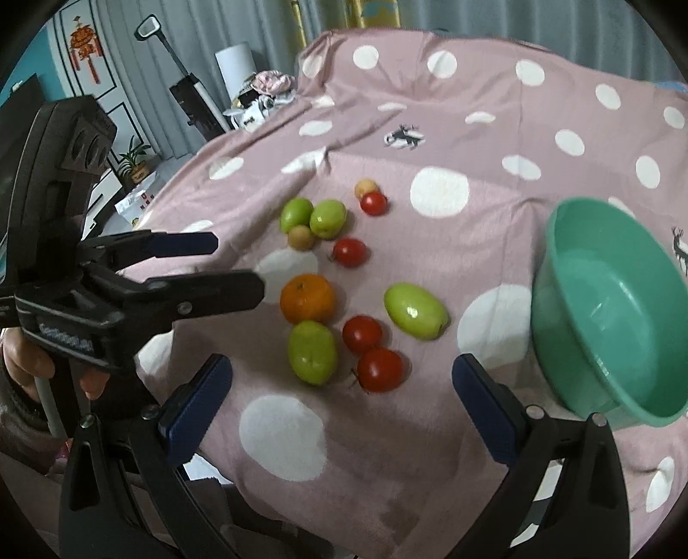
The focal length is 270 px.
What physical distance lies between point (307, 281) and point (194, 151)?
2042mm

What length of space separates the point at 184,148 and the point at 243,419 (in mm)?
2192

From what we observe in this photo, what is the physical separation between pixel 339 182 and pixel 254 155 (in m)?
0.219

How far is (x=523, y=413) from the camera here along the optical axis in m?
0.062

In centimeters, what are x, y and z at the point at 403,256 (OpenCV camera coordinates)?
(5.6, -2.3, 24.9)

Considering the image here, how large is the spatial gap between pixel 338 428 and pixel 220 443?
0.101 meters

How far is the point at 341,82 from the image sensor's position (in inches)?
21.38

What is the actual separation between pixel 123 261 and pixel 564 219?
0.346 meters

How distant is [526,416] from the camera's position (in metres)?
0.060

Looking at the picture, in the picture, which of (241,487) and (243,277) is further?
(241,487)

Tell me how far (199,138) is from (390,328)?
77.25 inches

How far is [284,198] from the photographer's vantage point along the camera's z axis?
11.76 inches

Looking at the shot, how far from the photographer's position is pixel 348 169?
32.8cm

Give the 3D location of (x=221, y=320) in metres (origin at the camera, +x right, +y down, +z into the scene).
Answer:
(-0.115, 0.037, 0.225)

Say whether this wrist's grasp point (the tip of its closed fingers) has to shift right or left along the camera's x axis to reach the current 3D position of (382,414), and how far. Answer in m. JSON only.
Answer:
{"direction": "right", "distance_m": 0.023}

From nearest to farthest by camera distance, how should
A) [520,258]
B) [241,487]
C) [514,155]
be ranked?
[241,487]
[520,258]
[514,155]

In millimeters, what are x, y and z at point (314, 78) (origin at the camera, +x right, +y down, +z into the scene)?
(-82, -526, 535)

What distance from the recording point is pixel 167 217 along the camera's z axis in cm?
36.8

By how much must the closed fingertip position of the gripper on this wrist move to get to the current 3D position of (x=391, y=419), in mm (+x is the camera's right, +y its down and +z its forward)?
(29, 53, 24)

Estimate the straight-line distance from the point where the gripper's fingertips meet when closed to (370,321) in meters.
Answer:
0.065

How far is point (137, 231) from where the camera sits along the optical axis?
152 millimetres

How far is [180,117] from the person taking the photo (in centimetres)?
134.6

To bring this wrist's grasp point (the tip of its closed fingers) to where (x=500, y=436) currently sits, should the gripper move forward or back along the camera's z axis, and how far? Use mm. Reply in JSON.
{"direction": "back", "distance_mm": 67}

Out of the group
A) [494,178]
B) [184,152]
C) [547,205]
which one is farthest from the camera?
[184,152]

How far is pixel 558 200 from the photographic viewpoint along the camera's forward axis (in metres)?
0.267

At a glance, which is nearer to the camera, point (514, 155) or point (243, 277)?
point (243, 277)

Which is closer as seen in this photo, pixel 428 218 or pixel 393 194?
pixel 428 218
